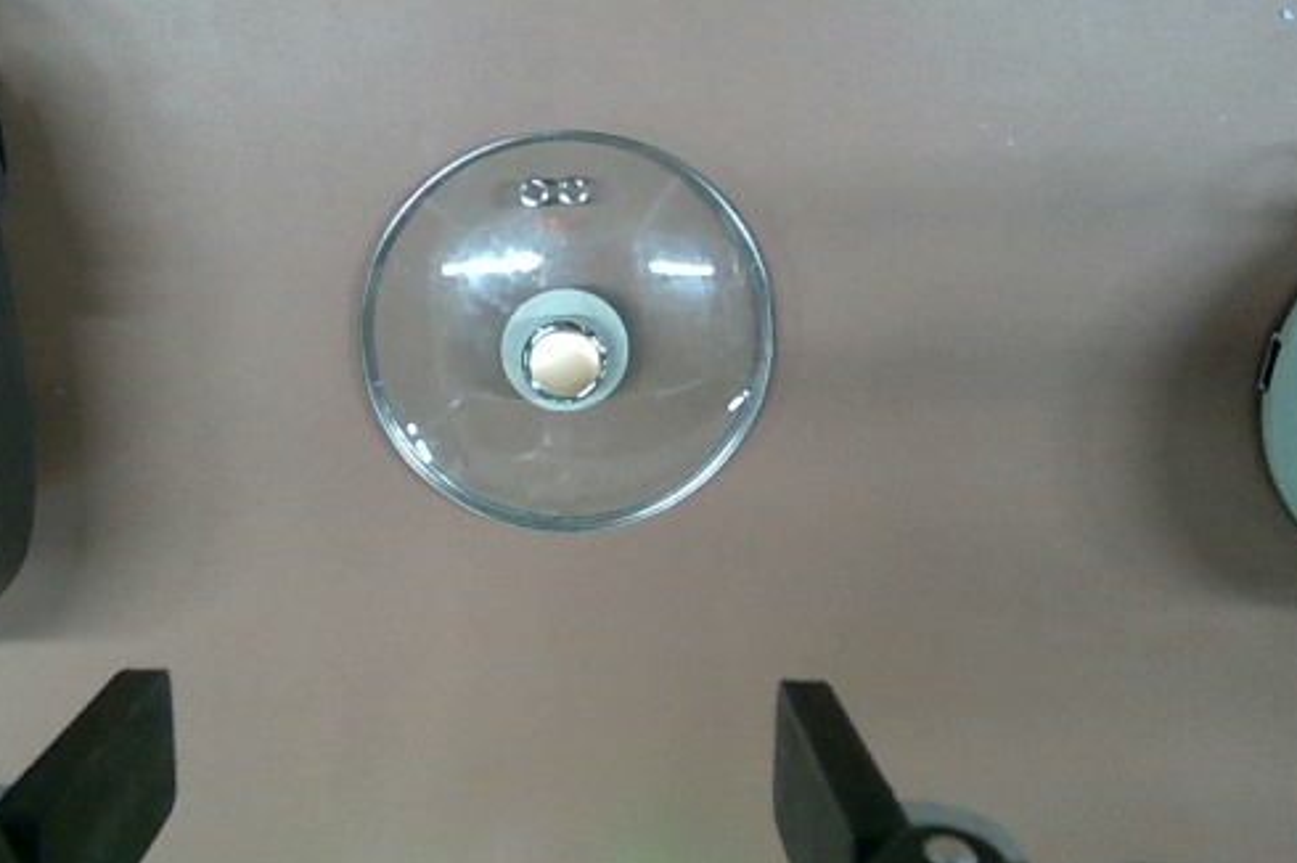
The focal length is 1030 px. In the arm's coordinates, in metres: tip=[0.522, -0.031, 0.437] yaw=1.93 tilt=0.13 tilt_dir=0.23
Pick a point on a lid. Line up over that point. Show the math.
Lid: at (570, 303)
Going straight down, the gripper lands at: (532, 301)
Offset right in the picture ≈ 0.021 m
Offset up in the picture ≈ -0.001 m
Picture right, in the arm's axes = (cos(yaw), sin(yaw)) = (cos(1.93), sin(1.93)) = (-0.352, 0.936)
Picture up, in the arm's axes = (-sin(yaw), cos(yaw)) = (-0.936, -0.352)
Move = offset right * picture right + offset up * picture up = 0.021 * (-0.352, 0.936) + (-0.001) * (-0.936, -0.352) = (-0.006, 0.020) m
Goal = tip + move = (0.522, -0.031) + (-0.006, 0.020) = (0.516, -0.011) m
Distance to move = sqrt((-0.006)^2 + 0.020^2) = 0.021 m
Lined up before the move (within 0.02 m)? 0.021 >= 0.02, so no
